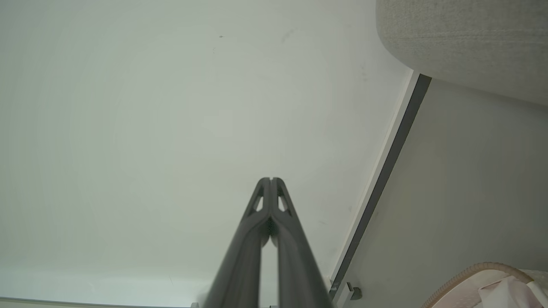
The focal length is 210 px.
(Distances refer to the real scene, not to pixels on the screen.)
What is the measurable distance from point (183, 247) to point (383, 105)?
921mm

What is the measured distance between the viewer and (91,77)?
52.8cm

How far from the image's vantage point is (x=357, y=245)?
36.79 inches

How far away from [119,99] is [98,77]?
6.7cm

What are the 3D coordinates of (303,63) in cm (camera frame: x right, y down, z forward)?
(8.1, -28.2, 55.0)

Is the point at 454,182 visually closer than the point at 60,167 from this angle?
Yes

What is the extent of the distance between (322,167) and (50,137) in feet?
2.782

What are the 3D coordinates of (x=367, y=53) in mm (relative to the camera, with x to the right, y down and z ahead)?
(251, -311, 546)

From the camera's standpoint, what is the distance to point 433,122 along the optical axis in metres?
0.584

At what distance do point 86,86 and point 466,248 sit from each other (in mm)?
1033

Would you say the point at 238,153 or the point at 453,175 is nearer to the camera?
the point at 453,175

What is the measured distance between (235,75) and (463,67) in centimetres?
48.0

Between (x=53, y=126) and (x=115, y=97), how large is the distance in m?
0.221

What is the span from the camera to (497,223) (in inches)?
15.92

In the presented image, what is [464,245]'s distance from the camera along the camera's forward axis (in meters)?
0.471

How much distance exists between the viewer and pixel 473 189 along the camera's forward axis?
18.12 inches

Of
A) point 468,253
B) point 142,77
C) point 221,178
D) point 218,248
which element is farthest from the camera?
point 218,248

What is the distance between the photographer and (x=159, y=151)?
652mm

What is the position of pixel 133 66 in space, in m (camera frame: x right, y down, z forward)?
(-0.359, -0.266, 0.526)

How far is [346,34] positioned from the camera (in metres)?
0.519

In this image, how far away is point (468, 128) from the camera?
0.481m

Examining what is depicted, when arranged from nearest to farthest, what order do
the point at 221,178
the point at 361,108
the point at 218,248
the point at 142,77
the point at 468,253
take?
the point at 468,253 < the point at 142,77 < the point at 361,108 < the point at 221,178 < the point at 218,248
